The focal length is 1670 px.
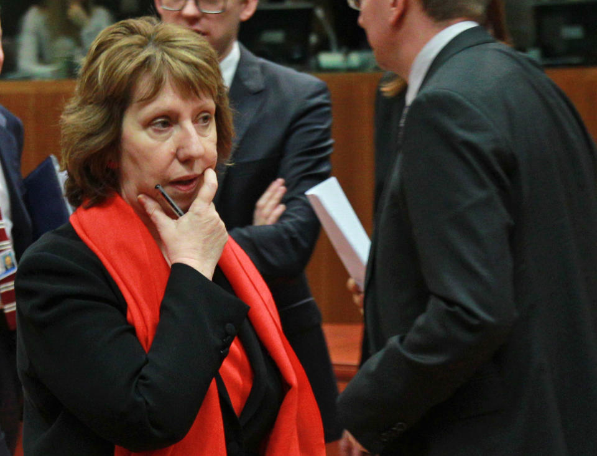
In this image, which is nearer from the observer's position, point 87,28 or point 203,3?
point 203,3

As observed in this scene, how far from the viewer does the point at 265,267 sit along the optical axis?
4.55 meters

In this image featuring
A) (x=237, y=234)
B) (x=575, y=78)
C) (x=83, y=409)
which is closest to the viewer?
(x=83, y=409)

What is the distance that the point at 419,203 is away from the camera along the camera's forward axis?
9.01 feet

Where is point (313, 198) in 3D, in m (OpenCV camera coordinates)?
(0.04, -0.07, 3.90)

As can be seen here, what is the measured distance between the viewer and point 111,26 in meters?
3.24

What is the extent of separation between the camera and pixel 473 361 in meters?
2.73

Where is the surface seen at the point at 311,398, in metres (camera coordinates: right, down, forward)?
(0.03, 0.35, 3.45)

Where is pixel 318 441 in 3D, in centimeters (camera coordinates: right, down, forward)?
(4, 44, 346)

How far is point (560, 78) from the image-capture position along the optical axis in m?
8.23

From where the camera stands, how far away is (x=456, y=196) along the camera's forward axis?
2.68 metres

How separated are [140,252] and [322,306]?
19.2 ft

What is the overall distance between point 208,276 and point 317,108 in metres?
2.07

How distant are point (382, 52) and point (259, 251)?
118 cm

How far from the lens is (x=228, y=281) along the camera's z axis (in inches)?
134

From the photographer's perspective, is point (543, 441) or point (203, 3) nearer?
point (543, 441)

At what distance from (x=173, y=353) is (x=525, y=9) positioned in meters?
6.42

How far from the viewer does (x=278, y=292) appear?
15.7ft

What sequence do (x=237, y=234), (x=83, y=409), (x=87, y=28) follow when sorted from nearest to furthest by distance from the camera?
(x=83, y=409) → (x=237, y=234) → (x=87, y=28)

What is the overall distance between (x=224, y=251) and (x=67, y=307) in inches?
29.6

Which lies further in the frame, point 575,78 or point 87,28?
point 87,28

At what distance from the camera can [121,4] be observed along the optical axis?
998cm

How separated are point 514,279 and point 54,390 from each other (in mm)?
793
